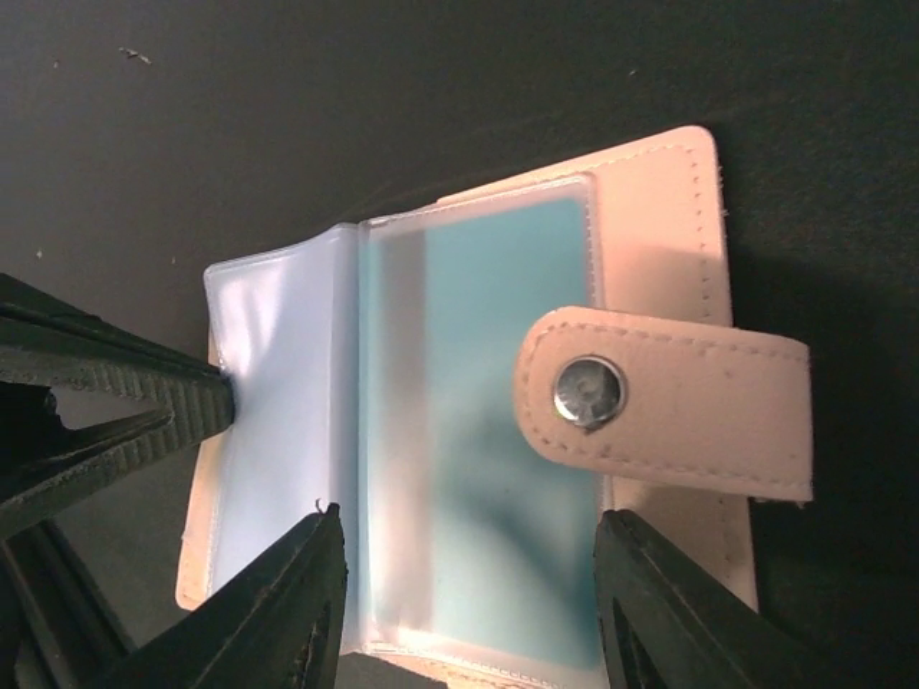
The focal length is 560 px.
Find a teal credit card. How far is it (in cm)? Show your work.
Pixel: (477, 544)
Edges: (470, 218), (481, 647)
Size in pixels = √((481 - 470)² + (647 - 218)²) = 429 px
True size ≈ 8.8 cm
Depth = focal length × true size / size in pixels = 560 × 8.8 / 429 = 11.5 cm
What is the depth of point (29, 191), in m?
0.335
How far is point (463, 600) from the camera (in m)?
0.113
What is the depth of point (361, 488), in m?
0.131
